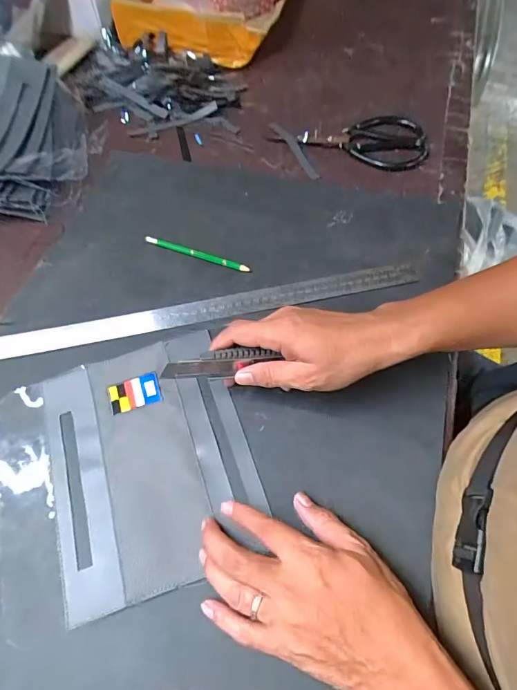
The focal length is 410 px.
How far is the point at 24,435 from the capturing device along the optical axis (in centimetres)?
39.1

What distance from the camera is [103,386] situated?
41.4 centimetres

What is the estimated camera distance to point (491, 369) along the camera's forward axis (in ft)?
1.61

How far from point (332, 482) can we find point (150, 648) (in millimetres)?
189

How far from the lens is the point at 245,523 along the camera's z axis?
1.106 ft

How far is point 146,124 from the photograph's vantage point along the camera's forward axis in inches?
25.33

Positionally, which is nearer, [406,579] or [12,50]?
[406,579]

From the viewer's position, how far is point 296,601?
0.923 feet

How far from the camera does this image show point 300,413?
15.73 inches

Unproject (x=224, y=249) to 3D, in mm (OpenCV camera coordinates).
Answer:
(-40, -113, 491)

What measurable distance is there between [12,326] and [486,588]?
1.608ft

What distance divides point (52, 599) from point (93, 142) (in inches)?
23.26

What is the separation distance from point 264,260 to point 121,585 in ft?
1.15

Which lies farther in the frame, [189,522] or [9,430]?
[9,430]

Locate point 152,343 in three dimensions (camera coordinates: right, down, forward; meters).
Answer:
(-0.111, -0.002, 0.433)

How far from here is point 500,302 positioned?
1.094 ft

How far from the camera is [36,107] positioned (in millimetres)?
620

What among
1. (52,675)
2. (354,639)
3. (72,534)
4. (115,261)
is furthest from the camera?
(115,261)

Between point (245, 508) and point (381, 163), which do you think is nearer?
point (245, 508)

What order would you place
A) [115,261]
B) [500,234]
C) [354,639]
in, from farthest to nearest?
1. [500,234]
2. [115,261]
3. [354,639]

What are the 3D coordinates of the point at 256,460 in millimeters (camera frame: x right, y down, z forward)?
(-2, 105, 375)

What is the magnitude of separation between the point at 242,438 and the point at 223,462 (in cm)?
2.8

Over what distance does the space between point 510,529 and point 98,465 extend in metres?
0.33
